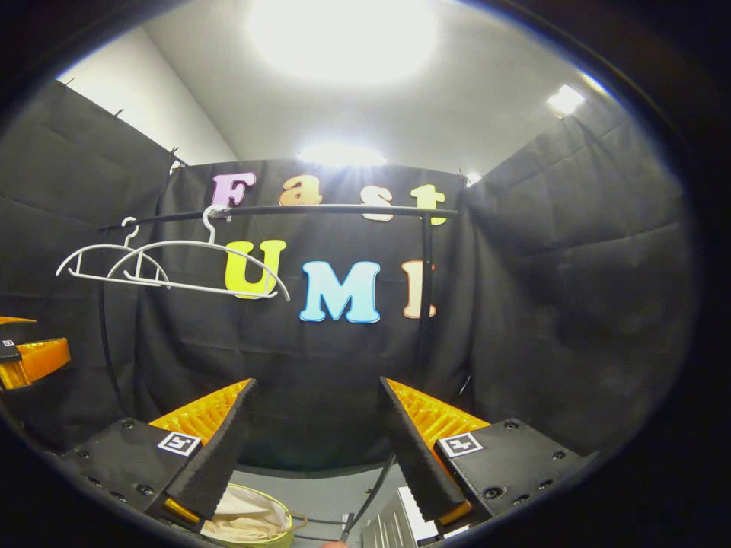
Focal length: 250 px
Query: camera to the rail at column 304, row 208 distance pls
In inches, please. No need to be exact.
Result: About 16 in from the camera.
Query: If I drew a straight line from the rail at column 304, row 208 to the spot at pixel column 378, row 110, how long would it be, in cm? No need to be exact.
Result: Around 249 cm.
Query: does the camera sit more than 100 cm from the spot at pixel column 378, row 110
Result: Yes.
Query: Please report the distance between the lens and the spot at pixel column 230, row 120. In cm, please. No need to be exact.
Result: About 194 cm from the camera.
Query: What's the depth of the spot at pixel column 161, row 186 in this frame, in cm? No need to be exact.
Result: Roughly 95 cm from the viewpoint.
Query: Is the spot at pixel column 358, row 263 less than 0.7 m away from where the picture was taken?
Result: No.
